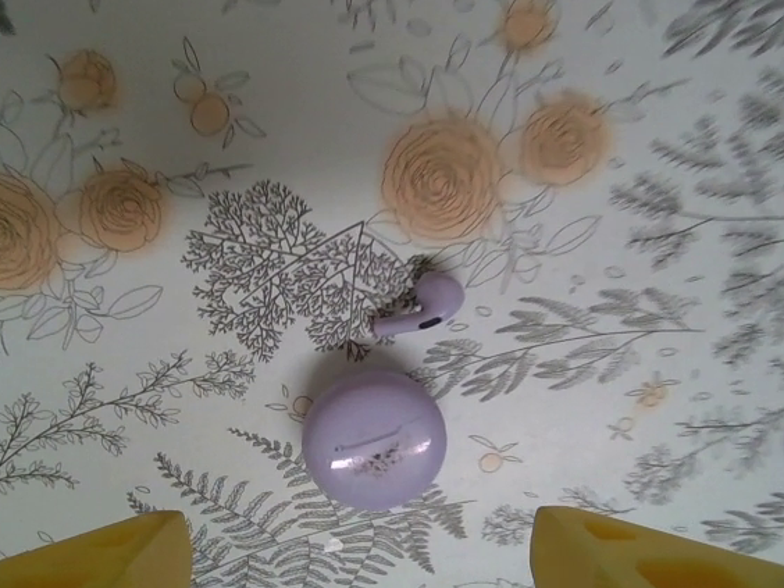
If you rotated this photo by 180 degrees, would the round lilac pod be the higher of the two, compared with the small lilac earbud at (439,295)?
yes
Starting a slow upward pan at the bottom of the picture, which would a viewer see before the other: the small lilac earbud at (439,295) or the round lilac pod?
the round lilac pod
